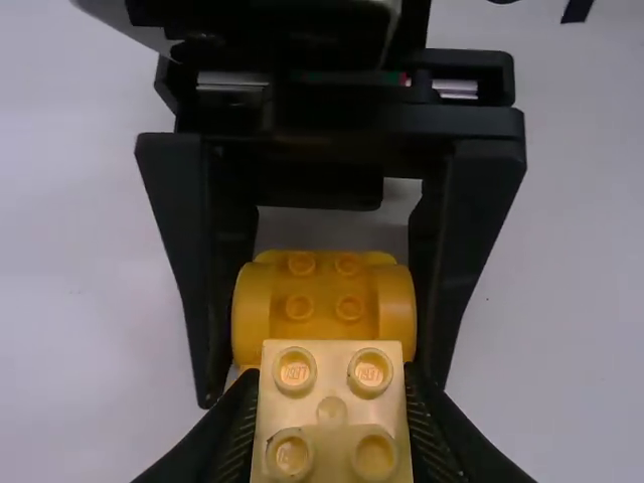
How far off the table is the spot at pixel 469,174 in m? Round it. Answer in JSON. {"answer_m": 0.07}
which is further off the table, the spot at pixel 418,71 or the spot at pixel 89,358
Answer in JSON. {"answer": "spot at pixel 418,71"}
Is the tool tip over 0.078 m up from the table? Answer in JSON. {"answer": false}
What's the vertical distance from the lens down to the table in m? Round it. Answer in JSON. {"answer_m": 0.14}
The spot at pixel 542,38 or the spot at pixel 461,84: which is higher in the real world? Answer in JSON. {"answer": "spot at pixel 461,84"}
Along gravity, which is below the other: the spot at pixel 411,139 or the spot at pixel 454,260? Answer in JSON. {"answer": "spot at pixel 454,260"}
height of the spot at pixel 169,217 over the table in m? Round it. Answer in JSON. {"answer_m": 0.06}
